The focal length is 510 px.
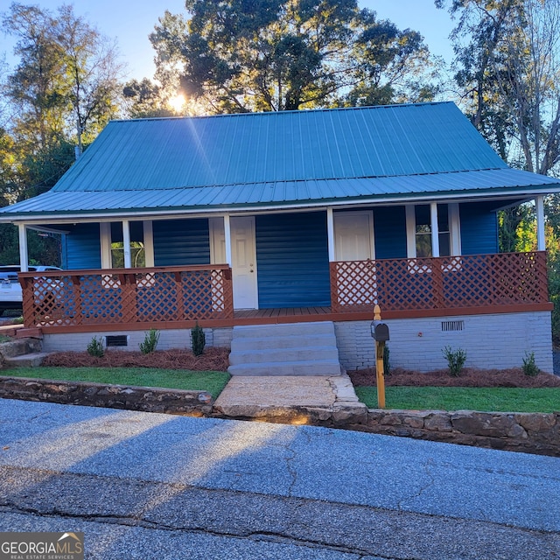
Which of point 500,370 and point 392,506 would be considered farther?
point 500,370

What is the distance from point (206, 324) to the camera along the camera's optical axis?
396 inches

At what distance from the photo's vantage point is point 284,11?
28734 millimetres

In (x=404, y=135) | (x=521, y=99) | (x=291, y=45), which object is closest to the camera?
(x=404, y=135)

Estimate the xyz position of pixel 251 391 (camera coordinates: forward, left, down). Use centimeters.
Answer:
(720, 40, 158)

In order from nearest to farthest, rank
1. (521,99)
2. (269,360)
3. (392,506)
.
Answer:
(392,506) < (269,360) < (521,99)

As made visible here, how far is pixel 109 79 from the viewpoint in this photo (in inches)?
1361

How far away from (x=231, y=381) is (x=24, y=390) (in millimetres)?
2956

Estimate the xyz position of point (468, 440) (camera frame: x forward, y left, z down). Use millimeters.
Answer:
(5973, -2221, 1891)

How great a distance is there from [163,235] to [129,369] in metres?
4.69

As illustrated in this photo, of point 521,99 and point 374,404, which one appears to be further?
point 521,99

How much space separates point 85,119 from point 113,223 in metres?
25.7

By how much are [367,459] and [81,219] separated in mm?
7911

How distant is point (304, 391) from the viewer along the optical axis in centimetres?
720

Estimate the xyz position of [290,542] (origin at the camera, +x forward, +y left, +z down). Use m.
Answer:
(3.38, -0.07, 1.74)

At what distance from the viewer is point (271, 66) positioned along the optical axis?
91.4 feet

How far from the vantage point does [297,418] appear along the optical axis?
6.13m

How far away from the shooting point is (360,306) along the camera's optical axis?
10.2 m

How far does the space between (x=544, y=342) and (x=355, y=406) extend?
18.9 ft

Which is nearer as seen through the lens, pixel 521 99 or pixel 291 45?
pixel 521 99

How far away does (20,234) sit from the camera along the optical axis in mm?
10516

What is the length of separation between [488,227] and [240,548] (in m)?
11.4

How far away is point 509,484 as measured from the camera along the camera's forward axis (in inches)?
179
